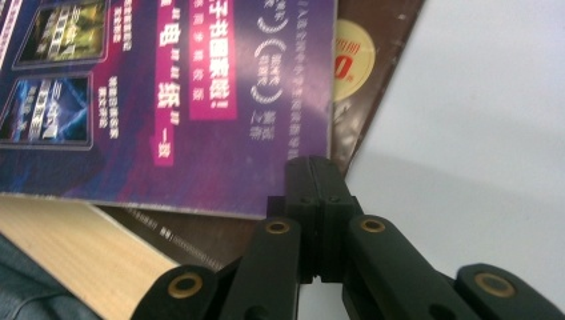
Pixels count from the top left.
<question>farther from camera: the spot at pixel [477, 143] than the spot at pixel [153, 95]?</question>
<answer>no</answer>
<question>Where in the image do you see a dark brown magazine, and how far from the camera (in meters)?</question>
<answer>[372, 74], 0.124 meters</answer>
